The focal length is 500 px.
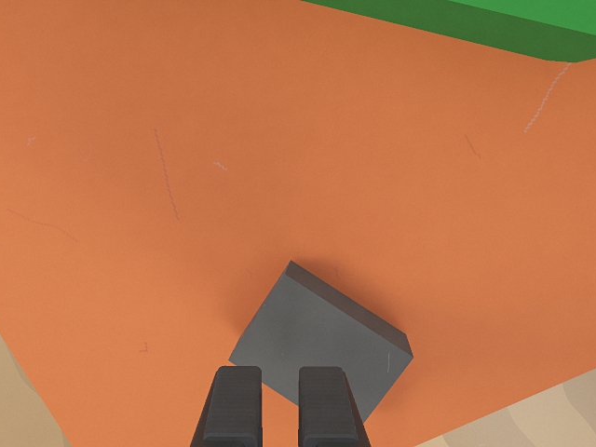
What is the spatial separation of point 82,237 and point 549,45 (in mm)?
158

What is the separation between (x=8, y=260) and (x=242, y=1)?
124 millimetres

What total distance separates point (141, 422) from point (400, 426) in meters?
0.095

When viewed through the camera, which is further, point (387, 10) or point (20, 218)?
point (20, 218)

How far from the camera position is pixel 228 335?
177 millimetres

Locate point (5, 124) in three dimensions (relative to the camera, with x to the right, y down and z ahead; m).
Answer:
(-0.103, -0.035, 0.171)

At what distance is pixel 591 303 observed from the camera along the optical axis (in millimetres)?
164

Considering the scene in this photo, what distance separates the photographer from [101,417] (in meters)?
0.186

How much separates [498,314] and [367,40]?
0.319ft

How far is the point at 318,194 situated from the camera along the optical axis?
16.6 centimetres

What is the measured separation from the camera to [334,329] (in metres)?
0.153

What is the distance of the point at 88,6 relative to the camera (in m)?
0.162

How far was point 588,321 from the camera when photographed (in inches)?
6.51

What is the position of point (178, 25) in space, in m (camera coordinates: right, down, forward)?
(-0.039, -0.064, 0.160)

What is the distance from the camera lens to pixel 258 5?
0.158 metres

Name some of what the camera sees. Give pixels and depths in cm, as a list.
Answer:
- block (321, 338): 15.4 cm
